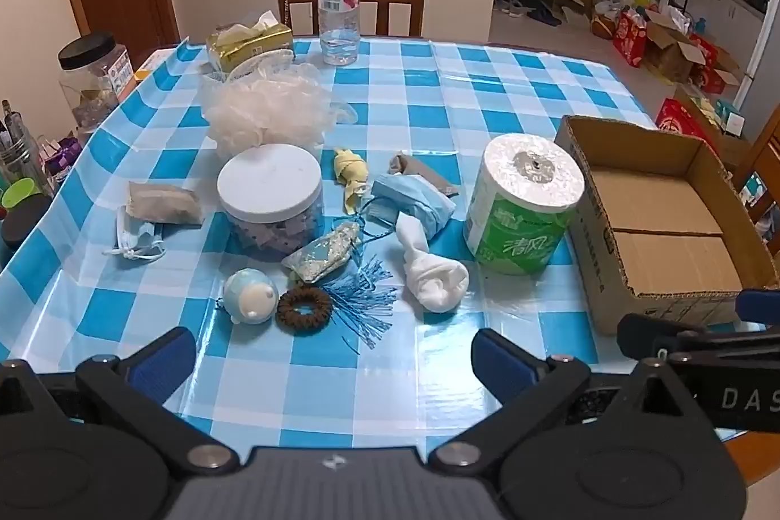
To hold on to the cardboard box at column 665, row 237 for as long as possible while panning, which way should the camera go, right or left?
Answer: right
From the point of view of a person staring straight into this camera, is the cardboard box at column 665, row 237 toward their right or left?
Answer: left
